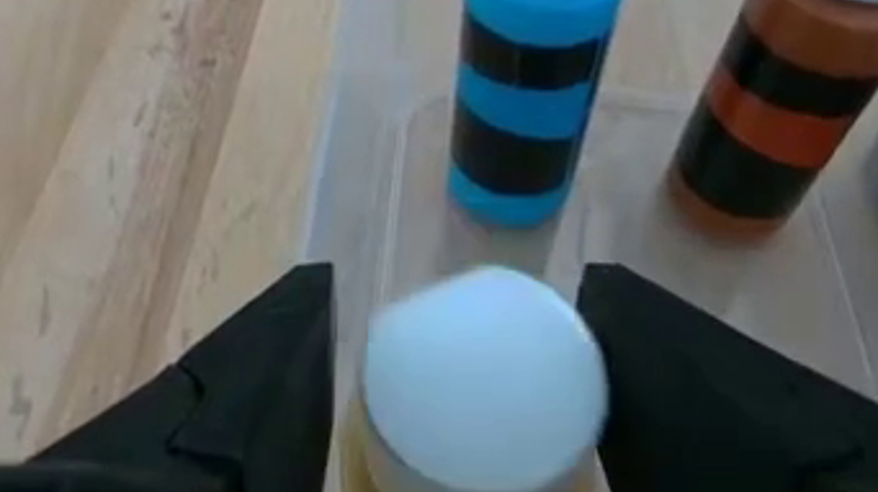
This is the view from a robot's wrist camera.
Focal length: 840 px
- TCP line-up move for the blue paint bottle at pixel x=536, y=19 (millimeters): 24 right and 20 up
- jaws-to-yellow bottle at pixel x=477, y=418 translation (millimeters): 1 right, 1 down and 24 back
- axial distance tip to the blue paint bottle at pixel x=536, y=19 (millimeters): 78
